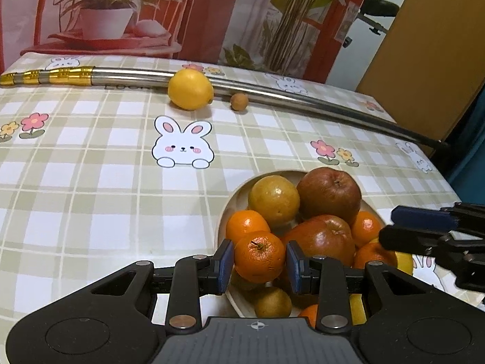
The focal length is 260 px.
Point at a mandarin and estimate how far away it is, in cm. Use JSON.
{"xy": [259, 256], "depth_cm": 13.6}
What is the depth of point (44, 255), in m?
0.143
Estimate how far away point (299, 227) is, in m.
0.191
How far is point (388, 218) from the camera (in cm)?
31.0
